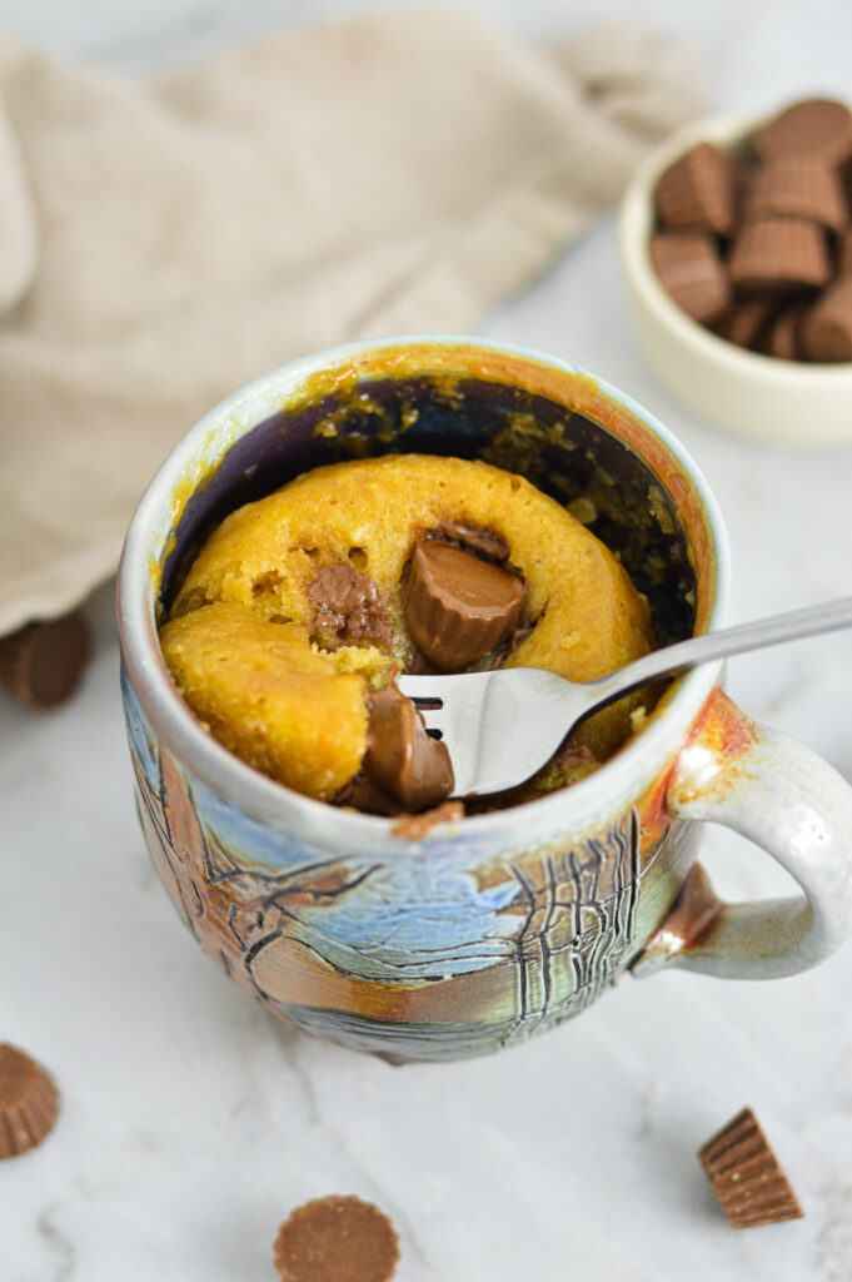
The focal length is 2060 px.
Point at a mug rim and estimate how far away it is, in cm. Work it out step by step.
Pixel: (302, 805)
Edges: (121, 558), (696, 712)
Size in the image = √((696 - 121)² + (712 - 558)²) = 595 px
Actual size ≈ 8.6 cm
Distance = focal length · actual size / size in the image = 2060 · 8.6 / 595 = 29.8 cm
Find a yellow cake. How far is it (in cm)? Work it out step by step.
Pixel: (358, 644)
Edges: (162, 644), (619, 567)
Size in the image = √((619 - 162)² + (644 - 567)²) = 463 px
Actual size ≈ 7.5 cm
Distance = focal length · actual size / size in the image = 2060 · 7.5 / 463 = 33.4 cm
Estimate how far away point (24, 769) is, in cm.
41.3
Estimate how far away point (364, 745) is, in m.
0.31
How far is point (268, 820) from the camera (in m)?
0.29
